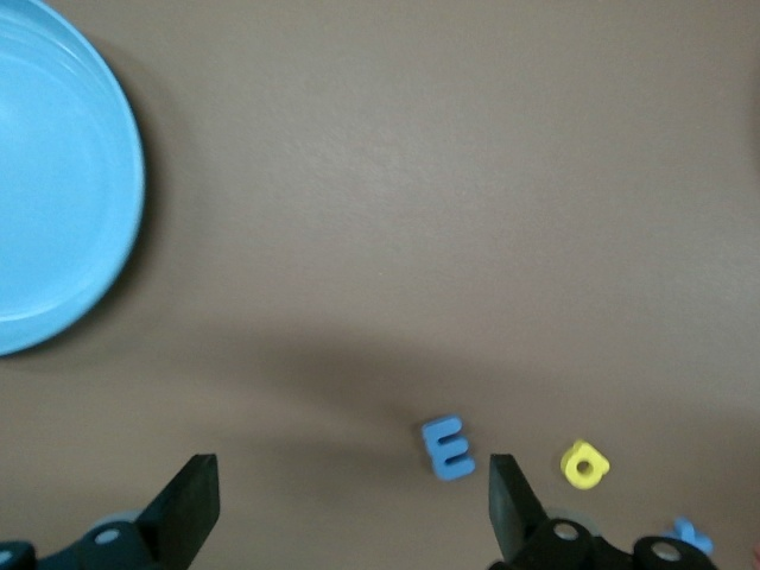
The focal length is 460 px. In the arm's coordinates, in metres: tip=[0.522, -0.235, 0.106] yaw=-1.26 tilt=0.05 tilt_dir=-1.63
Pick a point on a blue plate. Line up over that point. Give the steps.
Blue plate: pixel (59, 179)
Where the gripper would land: (358, 373)
Gap right in the image ~ -0.164 m
Gap up in the image ~ 0.118 m
Image right, in the arm's axes = (cos(yaw), sin(yaw)) = (cos(-1.26), sin(-1.26)) = (0.306, -0.952)
Image up, in the arm's axes = (-sin(yaw), cos(yaw)) = (0.952, 0.306)
Move = gap right * image right + gap up * image up = -0.164 * (0.306, -0.952) + 0.118 * (0.952, 0.306) = (0.062, 0.192) m
Target = tip + move = (0.522, -0.235) + (0.062, 0.192) = (0.584, -0.043) m
Distance to move = sqrt(0.062**2 + 0.192**2) = 0.202 m
Lined up already (within 0.02 m)? 0.202 >= 0.02, so no
